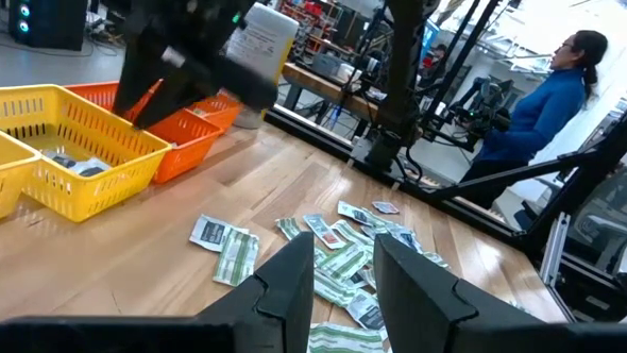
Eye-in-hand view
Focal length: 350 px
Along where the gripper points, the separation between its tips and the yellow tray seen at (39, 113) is 270 millimetres.
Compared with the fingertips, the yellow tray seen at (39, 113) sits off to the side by 301 millimetres left.
